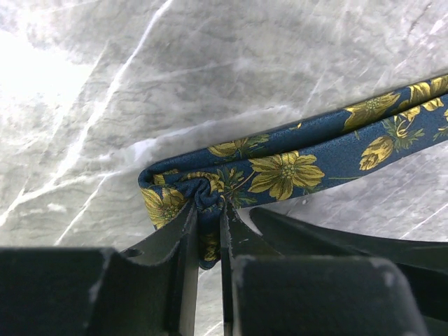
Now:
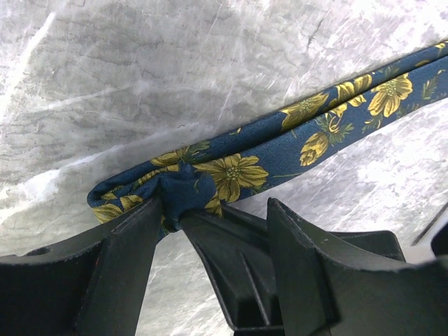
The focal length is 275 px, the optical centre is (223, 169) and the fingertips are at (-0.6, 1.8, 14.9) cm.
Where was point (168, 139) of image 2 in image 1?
[256, 119]
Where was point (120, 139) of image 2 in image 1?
[213, 115]
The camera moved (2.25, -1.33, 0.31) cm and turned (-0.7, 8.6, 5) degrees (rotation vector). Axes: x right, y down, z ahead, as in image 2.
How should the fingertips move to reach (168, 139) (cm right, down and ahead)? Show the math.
Same point in image 1: (256, 119)
Lens distortion: small
Without the rotation = (256, 119) rotated by (0.7, -8.6, -5) degrees = (210, 115)
Shift in x = 210 − 168 = 42 px
Pixels from centre = 210 − 223 = -13 px
Depth = (focal length × move right − pixels from centre × move ahead) ÷ shift = (275 × 2.25 − (-13) × 0.31) ÷ 42 = (618.75 − (-4.03)) ÷ 42 = 622.78 ÷ 42 = 14.8 cm
Right of the camera = (x − centre x) × depth ÷ focal length = (168 − 223) × 14.8 ÷ 275 = -3.0 cm
Down from the camera = (y − centre y) × depth ÷ focal length = (139 − 169) × 14.8 ÷ 275 = -1.6 cm
From the fingertips = (right, down, depth) − fingertips = (-3.0, -1.6, 14.8) − (-0.6, 1.8, 14.9) = (-2.4, -3.4, -0.1) cm
Between the fingers? no
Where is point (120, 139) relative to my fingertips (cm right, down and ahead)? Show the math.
Same point in image 1: (213, 115)
Lens distortion: small
Without the rotation = (213, 115) rotated by (0.7, -8.6, -5) degrees = (166, 113)
Shift in x = 166 − 120 = 46 px
Pixels from centre = 166 − 223 = -57 px
Depth = (focal length × move right − pixels from centre × move ahead) ÷ shift = (275 × 2.25 − (-57) × 0.31) ÷ 46 = (618.75 − (-17.67)) ÷ 46 = 636.42 ÷ 46 = 13.8 cm
Right of the camera = (x − centre x) × depth ÷ focal length = (120 − 223) × 13.8 ÷ 275 = -5.2 cm
Down from the camera = (y − centre y) × depth ÷ focal length = (139 − 169) × 13.8 ÷ 275 = -1.5 cm
From the fingertips = (right, down, depth) − fingertips = (-5.2, -1.5, 13.8) − (-0.6, 1.8, 14.9) = (-4.6, -3.3, -1.1) cm
Between the fingers? no
